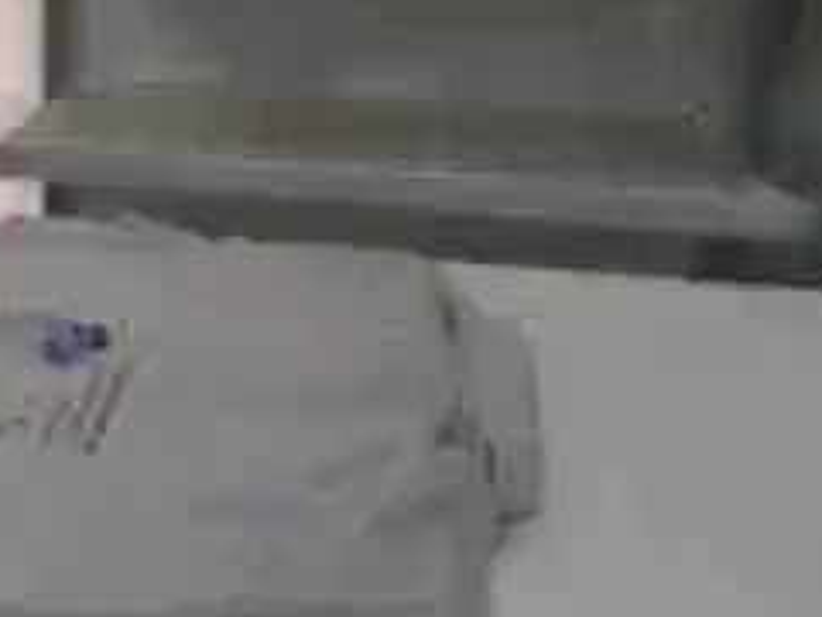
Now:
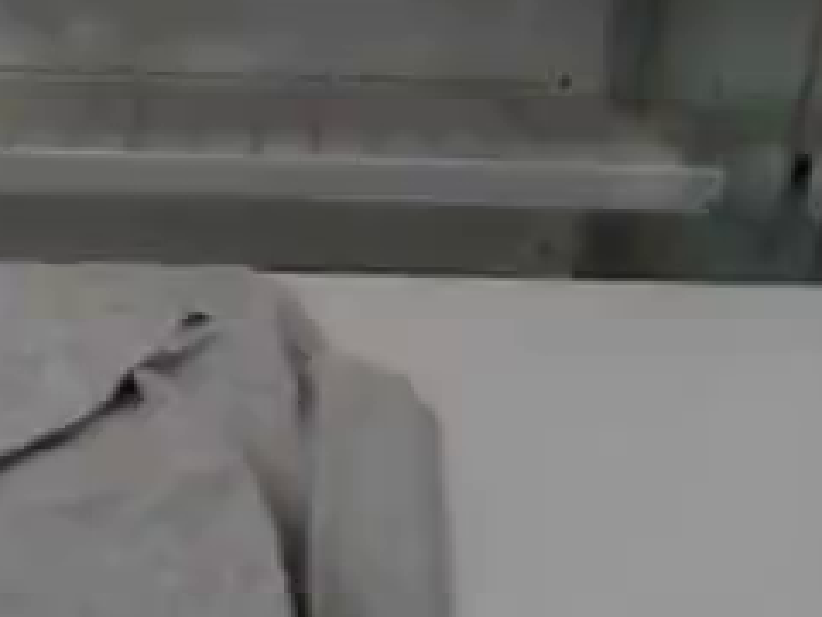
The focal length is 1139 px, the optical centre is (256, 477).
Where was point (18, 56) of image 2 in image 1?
[213, 77]
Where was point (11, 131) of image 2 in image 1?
[212, 143]
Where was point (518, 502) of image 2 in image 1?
[583, 398]
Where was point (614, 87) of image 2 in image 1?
[739, 124]
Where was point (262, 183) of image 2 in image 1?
[418, 195]
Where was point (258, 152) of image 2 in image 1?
[417, 169]
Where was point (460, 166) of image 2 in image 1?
[588, 188]
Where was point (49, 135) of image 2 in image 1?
[243, 147]
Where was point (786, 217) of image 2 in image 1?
out of view
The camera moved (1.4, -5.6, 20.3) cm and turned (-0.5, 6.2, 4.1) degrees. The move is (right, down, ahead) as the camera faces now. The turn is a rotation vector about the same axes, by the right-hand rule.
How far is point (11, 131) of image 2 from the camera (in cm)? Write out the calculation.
Match in image 1: (212, 143)
Lens distortion: small
With the camera's turn undone = (212, 143) rotated by (0.5, -6.2, -4.1) degrees = (63, 137)
Shift in x = 63 − 11 = 52 px
Pixels from centre = 63 − 256 = -193 px
Depth = (focal length × move right − pixels from centre × move ahead) ÷ shift = (1139 × 1.4 − (-193) × 20.3) ÷ 52 = (1594.6 − (-3917.9)) ÷ 52 = 5512.5 ÷ 52 = 106.0 cm
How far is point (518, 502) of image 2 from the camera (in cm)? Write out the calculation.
Match in image 1: (583, 398)
Lens distortion: small
With the camera's turn undone = (583, 398) rotated by (0.5, -6.2, -4.1) degrees = (447, 372)
Shift in y = 372 − 502 = -130 px
Pixels from centre = 372 − 477 = -105 px
Depth = (focal length × move down − pixels from centre × move ahead) ÷ shift = (1139 × (-5.6) − (-105) × 20.3) ÷ (-130) = (-6378.4 − (-2131.5)) ÷ (-130) = -4246.9 ÷ (-130) = 32.7 cm
